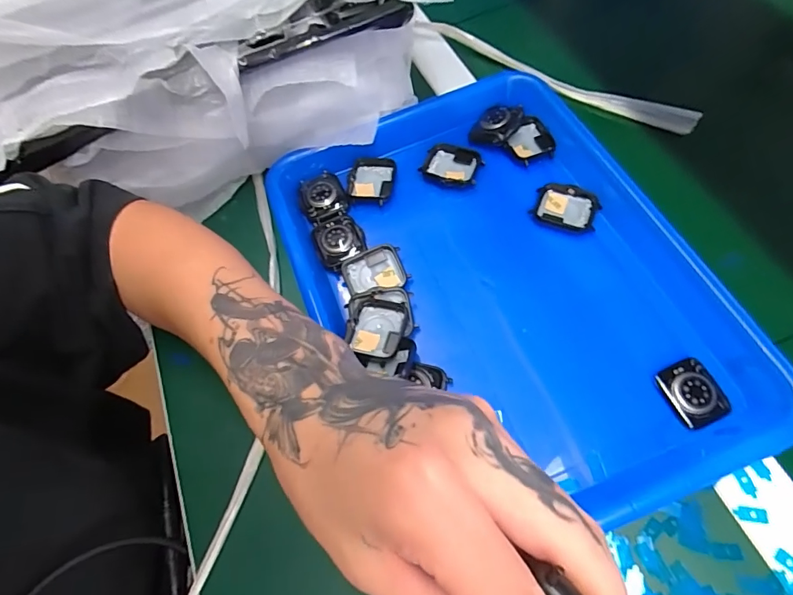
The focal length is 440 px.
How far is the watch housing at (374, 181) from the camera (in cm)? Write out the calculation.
Edge pixels: (347, 181), (394, 181)
Real size ≈ 3.8 cm
Apparent size = 394 − 347 = 47 px
Distance from the camera = focal length × real size ÷ apparent size = 440 × 3.8 ÷ 47 = 35.6 cm
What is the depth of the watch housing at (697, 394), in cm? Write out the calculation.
Edge pixels: (673, 364), (714, 422)
Real size ≈ 4.4 cm
Apparent size = √((714 − 673)² + (422 − 364)²) = 71 px
Distance from the camera = focal length × real size ÷ apparent size = 440 × 4.4 ÷ 71 = 27.3 cm
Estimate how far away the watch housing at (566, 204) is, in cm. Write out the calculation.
Edge pixels: (538, 191), (600, 209)
Real size ≈ 5.0 cm
Apparent size = √((600 − 538)² + (209 − 191)²) = 65 px
Distance from the camera = focal length × real size ÷ apparent size = 440 × 5.0 ÷ 65 = 33.8 cm
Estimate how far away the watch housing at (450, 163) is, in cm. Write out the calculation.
Edge pixels: (419, 167), (479, 167)
Real size ≈ 5.0 cm
Apparent size = 479 − 419 = 60 px
Distance from the camera = focal length × real size ÷ apparent size = 440 × 5.0 ÷ 60 = 36.7 cm
